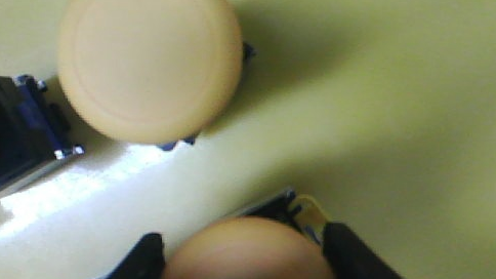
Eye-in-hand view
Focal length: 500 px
Query: Suppose the image is cut in two down the middle and only the left piece is saved. Is the part of the yellow tray at pixel 403,95 in the saved piece?
Result: no
Query: If the camera wanted to lean toward the yellow cap at pixel 151,41, which way would it lean, left or right?
Result: left
